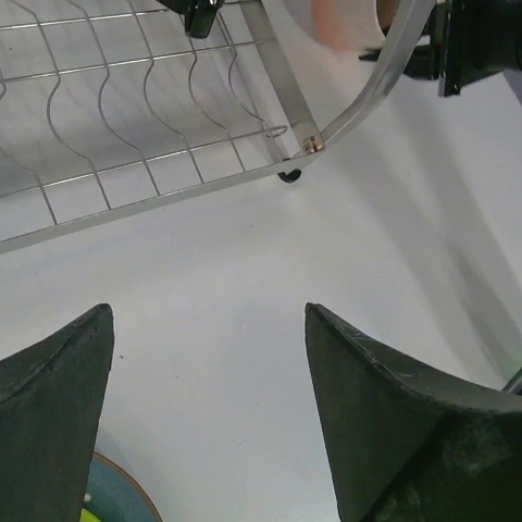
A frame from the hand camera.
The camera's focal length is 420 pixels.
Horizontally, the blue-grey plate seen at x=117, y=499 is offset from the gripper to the left.
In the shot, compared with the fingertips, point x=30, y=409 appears lower.
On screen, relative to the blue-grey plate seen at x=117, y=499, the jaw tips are higher.
